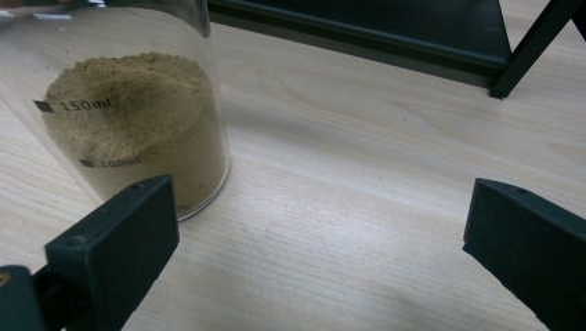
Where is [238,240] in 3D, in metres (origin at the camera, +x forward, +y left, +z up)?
(0.142, 0.026, -0.036)

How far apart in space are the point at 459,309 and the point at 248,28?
0.244m

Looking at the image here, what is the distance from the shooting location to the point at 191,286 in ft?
0.419

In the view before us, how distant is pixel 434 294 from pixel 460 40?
18.1 cm

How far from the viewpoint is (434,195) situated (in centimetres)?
16.4

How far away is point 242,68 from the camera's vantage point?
0.737ft

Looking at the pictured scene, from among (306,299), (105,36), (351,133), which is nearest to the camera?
(105,36)

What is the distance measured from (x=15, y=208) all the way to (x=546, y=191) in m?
0.280

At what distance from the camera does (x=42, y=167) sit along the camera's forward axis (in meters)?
0.160

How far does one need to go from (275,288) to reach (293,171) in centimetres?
6.4

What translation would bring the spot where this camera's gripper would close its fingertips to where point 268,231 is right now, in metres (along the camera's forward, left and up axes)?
(0.033, 0.020, -0.025)

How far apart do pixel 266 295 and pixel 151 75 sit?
96mm

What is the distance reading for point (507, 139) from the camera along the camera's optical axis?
0.632 feet

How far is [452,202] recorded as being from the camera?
0.531 feet

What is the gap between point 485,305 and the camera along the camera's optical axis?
130 millimetres

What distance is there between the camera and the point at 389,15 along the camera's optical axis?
23.5 cm

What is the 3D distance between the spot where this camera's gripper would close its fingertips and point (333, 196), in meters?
0.051

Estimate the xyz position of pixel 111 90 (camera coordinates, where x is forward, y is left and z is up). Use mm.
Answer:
(84, 51, 21)

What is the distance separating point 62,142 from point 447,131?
0.659ft

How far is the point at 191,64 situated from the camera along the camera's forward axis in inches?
3.85

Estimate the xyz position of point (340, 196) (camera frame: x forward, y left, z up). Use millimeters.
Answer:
(161, -26, -17)

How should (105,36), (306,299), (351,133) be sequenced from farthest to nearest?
1. (351,133)
2. (306,299)
3. (105,36)

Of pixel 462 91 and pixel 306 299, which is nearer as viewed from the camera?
pixel 306 299

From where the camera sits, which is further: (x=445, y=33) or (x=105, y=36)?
(x=445, y=33)

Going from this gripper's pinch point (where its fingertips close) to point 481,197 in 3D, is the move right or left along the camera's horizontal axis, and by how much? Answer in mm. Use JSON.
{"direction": "right", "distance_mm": 46}

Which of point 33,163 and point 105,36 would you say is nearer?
point 105,36

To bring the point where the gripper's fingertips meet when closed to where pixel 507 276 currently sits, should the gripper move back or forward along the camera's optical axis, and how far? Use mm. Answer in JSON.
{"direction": "back", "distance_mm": 32}
